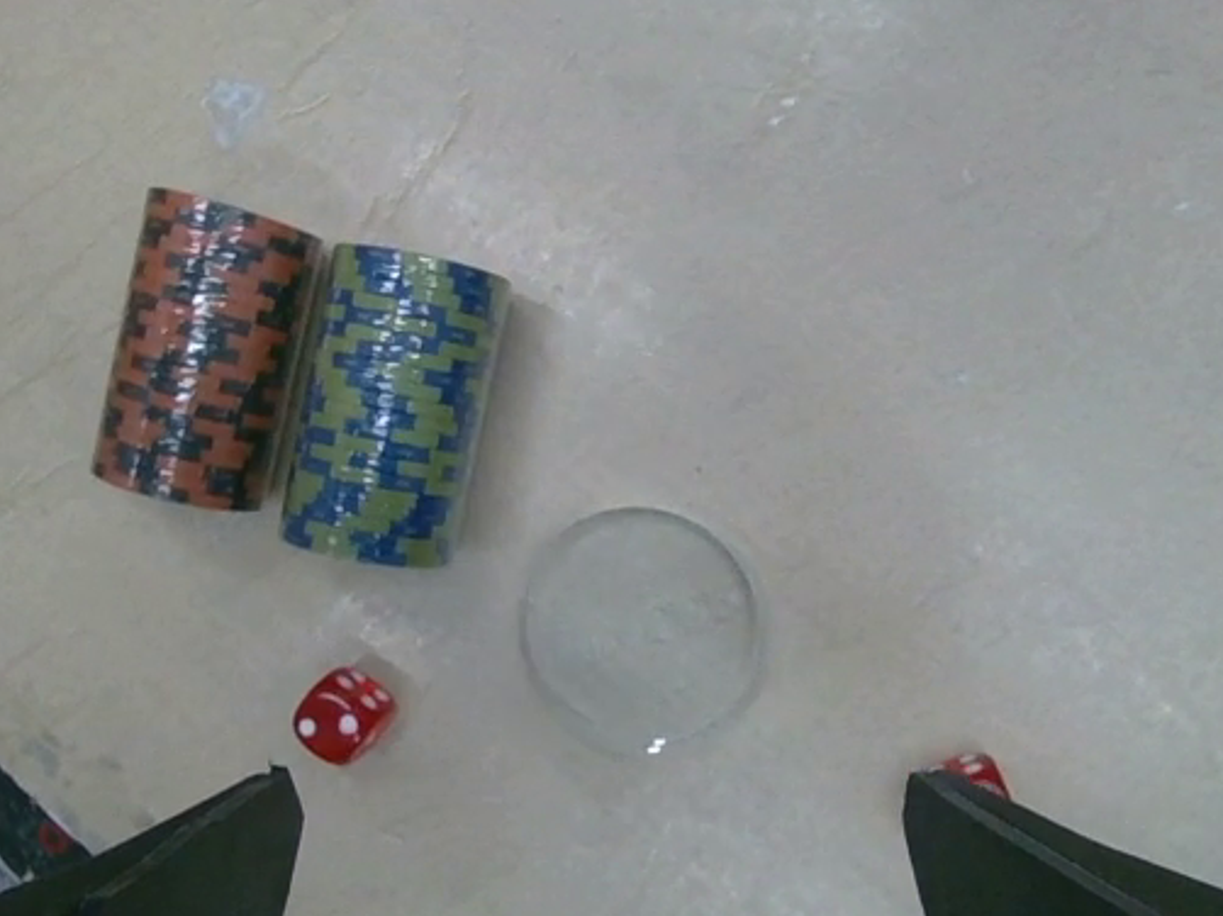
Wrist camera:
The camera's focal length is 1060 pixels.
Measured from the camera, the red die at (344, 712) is 0.25 metres away.
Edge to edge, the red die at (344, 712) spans 0.02 metres.
